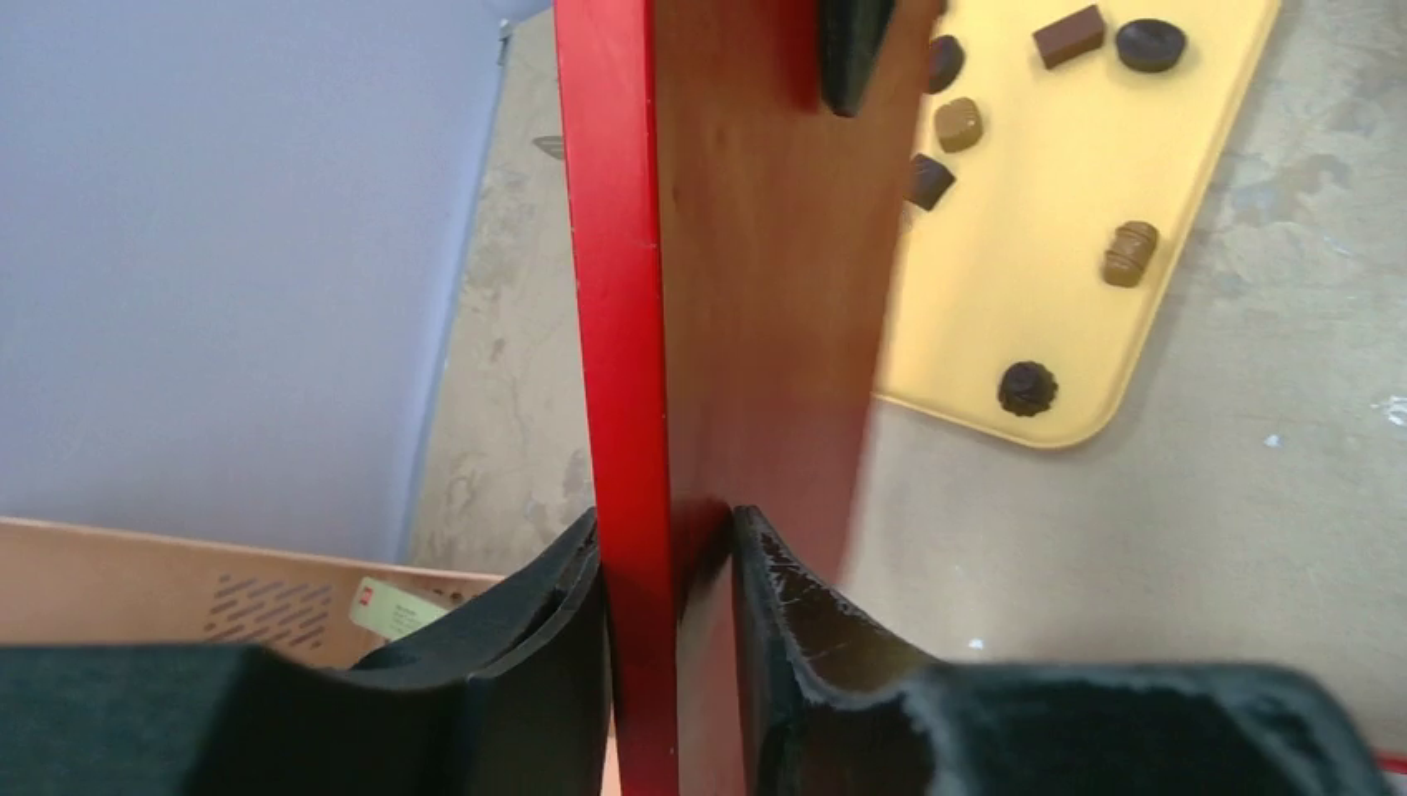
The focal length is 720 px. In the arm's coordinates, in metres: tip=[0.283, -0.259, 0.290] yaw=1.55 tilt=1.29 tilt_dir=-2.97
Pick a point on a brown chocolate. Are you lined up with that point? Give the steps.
Brown chocolate: at (1072, 37)
Spot straight below the gripper: (991, 634)
Error right in the image: about 0.101 m
Error up in the image: about 0.326 m
Image right, in the arm's axes = (cos(yaw), sin(yaw)) = (cos(1.55), sin(1.55)) = (0.021, 1.000)
Image up, in the arm's axes = (-sin(yaw), cos(yaw)) = (-1.000, 0.021)
Move = error right * image right + error up * image up = 0.101 * (0.021, 1.000) + 0.326 * (-1.000, 0.021) = (-0.324, 0.108) m
New position = tip + move = (0.283, -0.259) + (-0.324, 0.108) = (-0.041, -0.151) m
Distance to move = sqrt((-0.324)^2 + 0.108^2) = 0.342 m
Lined up (within 0.02 m)? 0.342 >= 0.02, so no
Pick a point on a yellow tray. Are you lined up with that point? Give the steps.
Yellow tray: at (1092, 158)
Spot straight below the gripper: (991, 634)
Error right in the image: about 0.095 m
Error up in the image: about 0.252 m
Image right, in the arm's axes = (cos(yaw), sin(yaw)) = (cos(1.55), sin(1.55)) = (0.021, 1.000)
Image up, in the arm's axes = (-sin(yaw), cos(yaw)) = (-1.000, 0.021)
Move = error right * image right + error up * image up = 0.095 * (0.021, 1.000) + 0.252 * (-1.000, 0.021) = (-0.250, 0.100) m
New position = tip + move = (0.283, -0.259) + (-0.250, 0.100) = (0.033, -0.159) m
Distance to move = sqrt((-0.250)^2 + 0.100^2) = 0.269 m
Lined up (within 0.02 m)? 0.269 >= 0.02, so no
